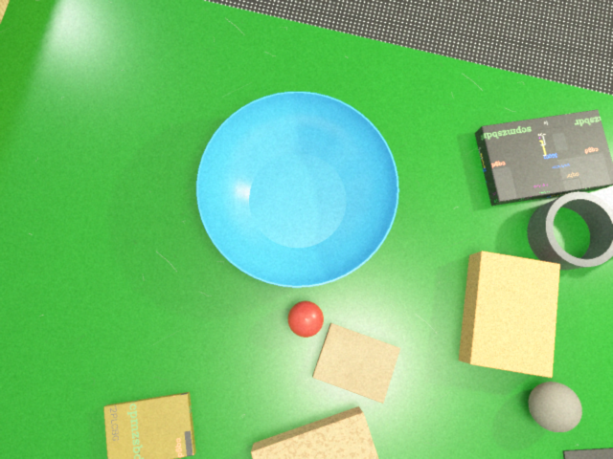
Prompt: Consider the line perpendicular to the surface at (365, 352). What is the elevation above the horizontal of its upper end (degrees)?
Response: 90

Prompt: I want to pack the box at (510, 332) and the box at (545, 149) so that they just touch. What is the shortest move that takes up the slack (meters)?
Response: 0.071

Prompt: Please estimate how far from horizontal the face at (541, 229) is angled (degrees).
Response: 89

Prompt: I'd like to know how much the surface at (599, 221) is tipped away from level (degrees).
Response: 90

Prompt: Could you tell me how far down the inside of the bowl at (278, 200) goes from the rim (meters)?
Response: 0.069

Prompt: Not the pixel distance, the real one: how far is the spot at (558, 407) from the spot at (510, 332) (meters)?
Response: 0.096

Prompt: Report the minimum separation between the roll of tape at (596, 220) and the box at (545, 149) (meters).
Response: 0.006

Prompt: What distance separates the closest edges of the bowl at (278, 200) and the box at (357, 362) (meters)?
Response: 0.062

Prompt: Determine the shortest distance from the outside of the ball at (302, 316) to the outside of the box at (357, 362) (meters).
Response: 0.010

